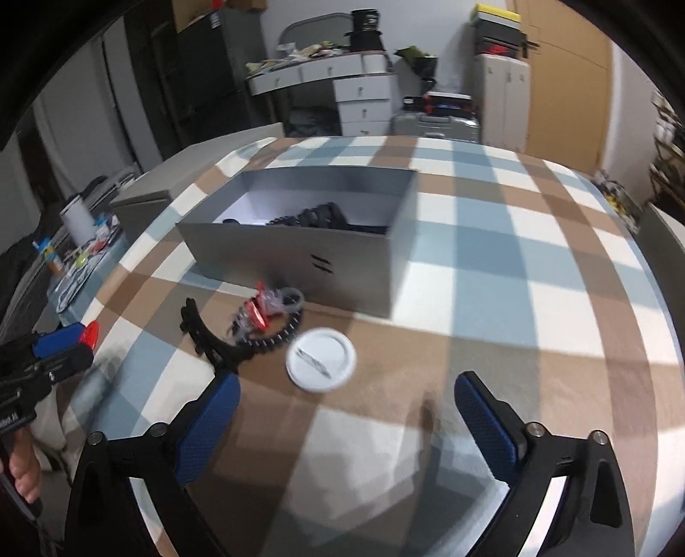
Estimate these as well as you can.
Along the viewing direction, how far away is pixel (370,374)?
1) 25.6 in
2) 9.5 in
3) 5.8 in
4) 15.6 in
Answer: 3
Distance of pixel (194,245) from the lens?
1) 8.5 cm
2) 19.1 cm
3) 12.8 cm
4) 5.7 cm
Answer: 2
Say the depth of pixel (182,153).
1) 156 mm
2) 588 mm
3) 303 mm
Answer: 2
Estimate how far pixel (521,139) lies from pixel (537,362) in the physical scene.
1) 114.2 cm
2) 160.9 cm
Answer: 2
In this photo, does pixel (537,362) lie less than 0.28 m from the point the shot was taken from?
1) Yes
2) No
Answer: 1
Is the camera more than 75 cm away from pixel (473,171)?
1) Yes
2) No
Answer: 2
